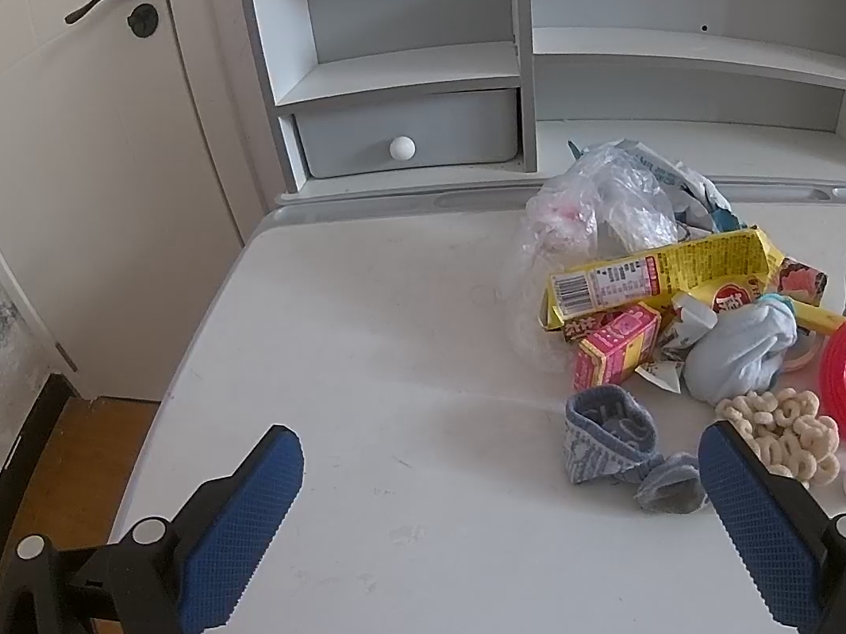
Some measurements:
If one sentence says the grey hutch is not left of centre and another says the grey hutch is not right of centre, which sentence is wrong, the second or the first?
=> The second
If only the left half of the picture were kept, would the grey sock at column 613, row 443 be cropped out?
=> Yes
